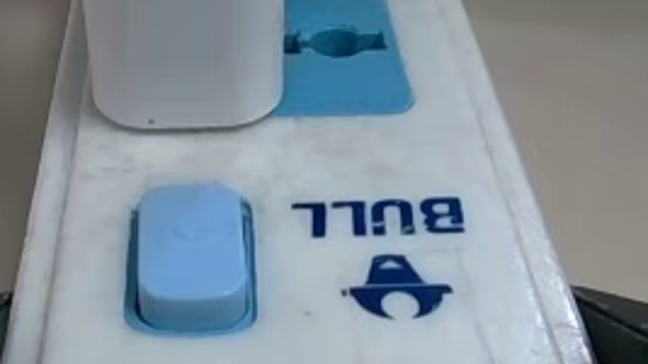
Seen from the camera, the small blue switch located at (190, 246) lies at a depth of 9 cm.
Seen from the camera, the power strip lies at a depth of 9 cm.
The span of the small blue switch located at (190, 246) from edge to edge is 1 cm.
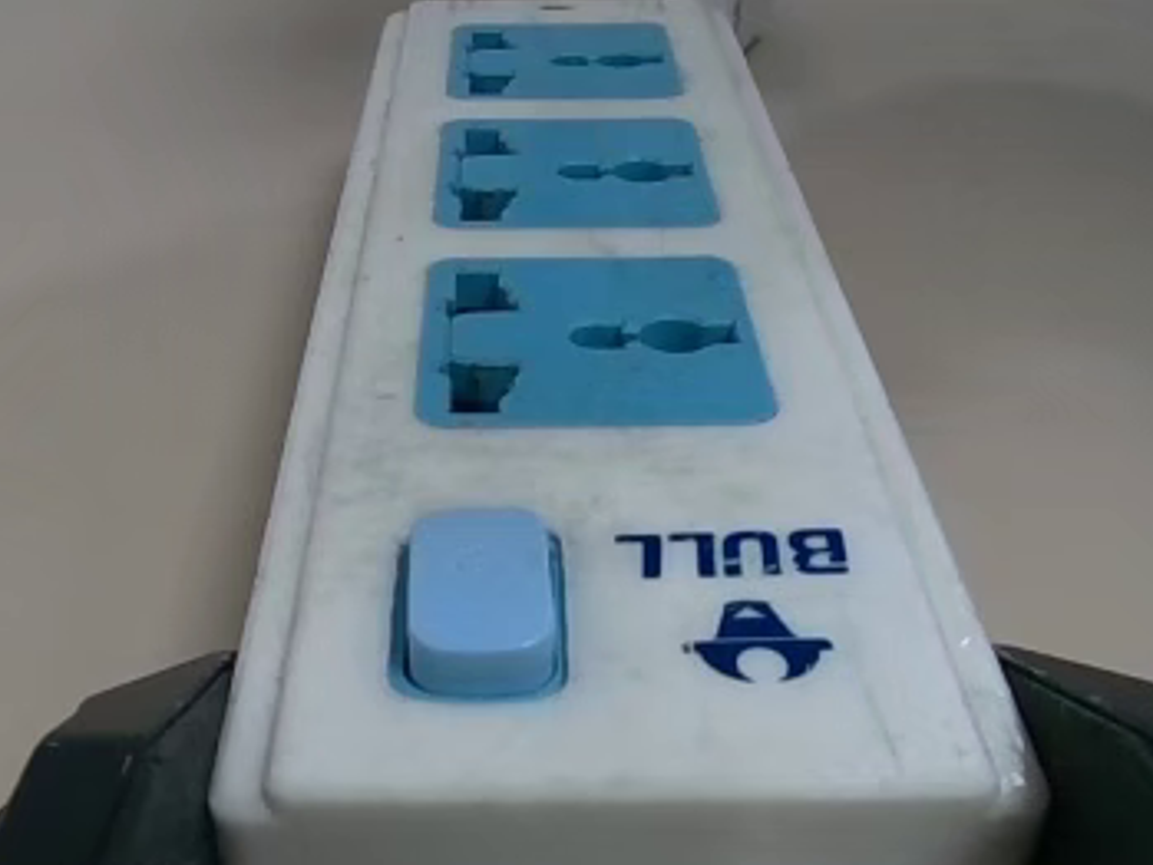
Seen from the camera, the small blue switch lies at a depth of 9 cm.
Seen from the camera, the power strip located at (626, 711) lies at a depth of 9 cm.
